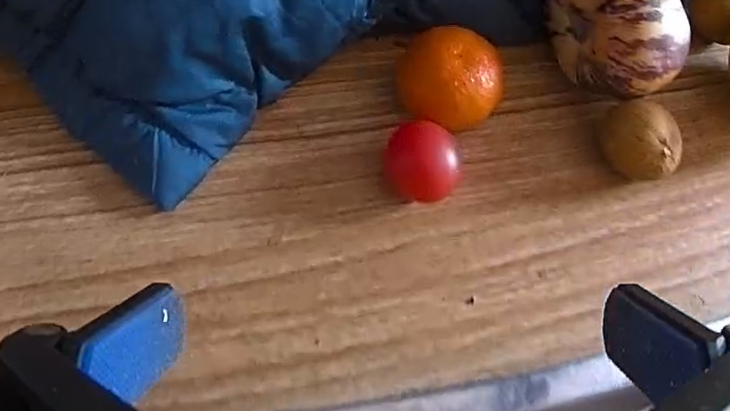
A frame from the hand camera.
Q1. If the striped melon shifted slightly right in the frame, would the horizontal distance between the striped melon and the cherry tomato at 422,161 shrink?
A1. no

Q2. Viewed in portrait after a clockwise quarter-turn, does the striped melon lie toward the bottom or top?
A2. bottom

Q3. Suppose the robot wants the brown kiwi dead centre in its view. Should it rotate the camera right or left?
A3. right

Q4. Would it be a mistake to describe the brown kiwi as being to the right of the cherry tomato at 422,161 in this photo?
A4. no

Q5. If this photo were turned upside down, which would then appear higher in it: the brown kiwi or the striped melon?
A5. the brown kiwi

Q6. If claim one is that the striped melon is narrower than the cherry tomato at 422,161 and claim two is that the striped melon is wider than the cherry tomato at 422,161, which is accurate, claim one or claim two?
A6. claim two

